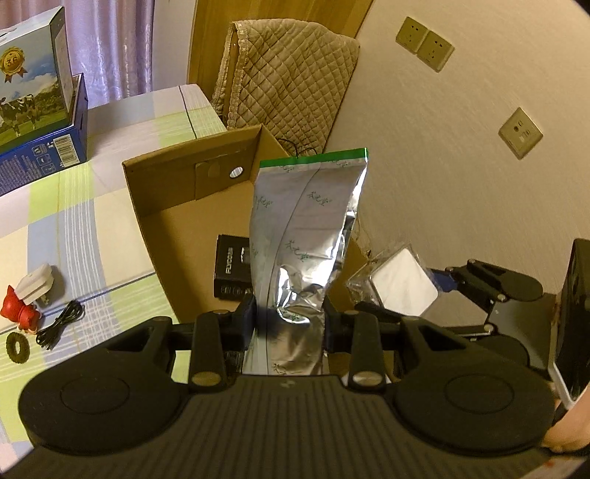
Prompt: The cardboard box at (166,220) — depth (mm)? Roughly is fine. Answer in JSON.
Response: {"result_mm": 398}

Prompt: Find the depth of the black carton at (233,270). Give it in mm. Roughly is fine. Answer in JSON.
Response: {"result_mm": 331}

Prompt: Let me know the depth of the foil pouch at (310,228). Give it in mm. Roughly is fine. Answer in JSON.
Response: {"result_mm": 131}

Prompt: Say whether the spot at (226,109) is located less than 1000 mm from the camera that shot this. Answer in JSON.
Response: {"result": true}

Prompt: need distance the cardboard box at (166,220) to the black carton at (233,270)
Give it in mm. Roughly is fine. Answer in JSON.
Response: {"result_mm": 153}

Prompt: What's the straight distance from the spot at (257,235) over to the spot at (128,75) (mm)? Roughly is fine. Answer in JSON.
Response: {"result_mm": 1447}

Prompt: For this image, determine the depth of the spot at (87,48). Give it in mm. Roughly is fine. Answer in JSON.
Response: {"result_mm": 801}

